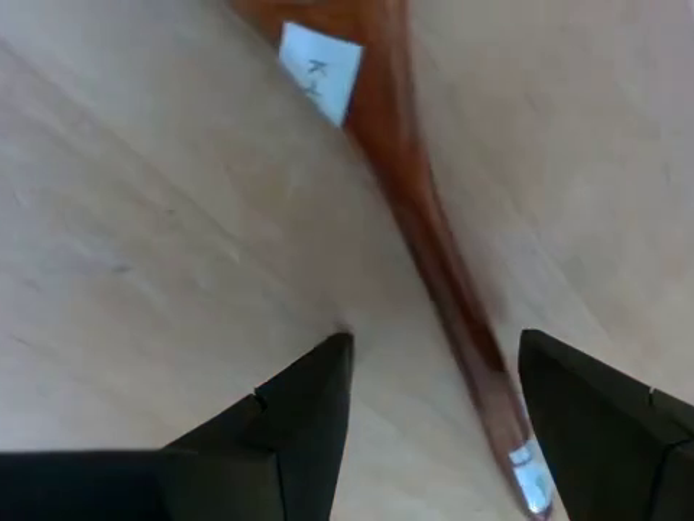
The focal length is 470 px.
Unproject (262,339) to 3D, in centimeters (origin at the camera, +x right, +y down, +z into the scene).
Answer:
(-1.8, 1.7, 10.0)

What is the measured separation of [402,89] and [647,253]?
0.067 metres

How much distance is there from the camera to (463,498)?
0.423ft

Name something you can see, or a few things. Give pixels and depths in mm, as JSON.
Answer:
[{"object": "brown wooden spoon", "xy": [412, 190], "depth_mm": 87}]

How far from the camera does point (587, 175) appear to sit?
0.291 ft

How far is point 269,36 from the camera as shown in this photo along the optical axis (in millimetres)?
74

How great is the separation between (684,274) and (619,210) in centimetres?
2.7

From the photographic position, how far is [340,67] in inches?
3.01

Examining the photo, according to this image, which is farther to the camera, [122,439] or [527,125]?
[122,439]

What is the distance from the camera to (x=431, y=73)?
78mm

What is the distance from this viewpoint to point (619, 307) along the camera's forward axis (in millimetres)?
105

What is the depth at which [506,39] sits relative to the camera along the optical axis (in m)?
0.076

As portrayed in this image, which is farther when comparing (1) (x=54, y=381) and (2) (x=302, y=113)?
(1) (x=54, y=381)

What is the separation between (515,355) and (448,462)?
0.037m

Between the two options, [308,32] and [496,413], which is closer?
[308,32]

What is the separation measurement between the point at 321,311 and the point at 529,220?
0.153 feet

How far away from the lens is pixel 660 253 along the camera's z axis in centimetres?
9.9

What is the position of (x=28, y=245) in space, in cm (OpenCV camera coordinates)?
(-5.6, -0.3, 8.6)
